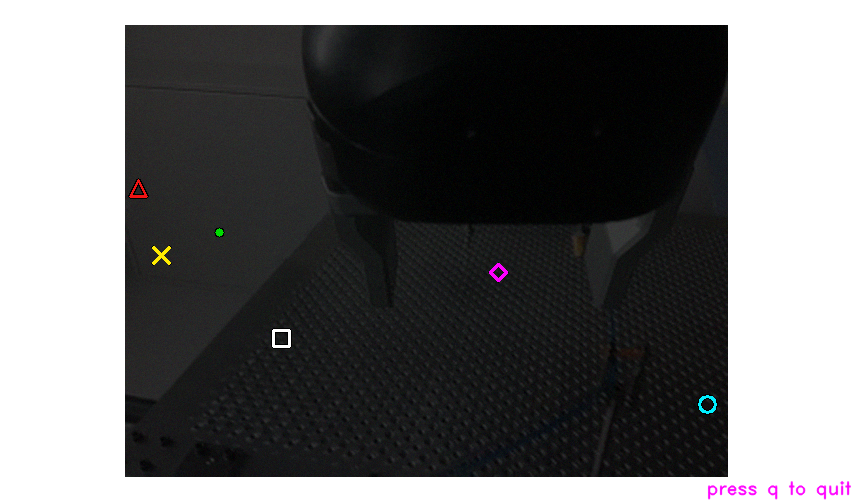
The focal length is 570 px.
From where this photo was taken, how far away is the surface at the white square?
Roughly 71 centimeters
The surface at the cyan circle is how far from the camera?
Roughly 60 centimeters
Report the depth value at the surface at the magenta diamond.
Roughly 84 centimeters
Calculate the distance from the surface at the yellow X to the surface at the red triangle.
Roughly 25 centimeters
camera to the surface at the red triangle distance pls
Roughly 188 centimeters
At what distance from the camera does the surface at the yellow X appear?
Roughly 200 centimeters
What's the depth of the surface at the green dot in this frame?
Roughly 190 centimeters
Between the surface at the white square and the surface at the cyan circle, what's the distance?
Roughly 49 centimeters
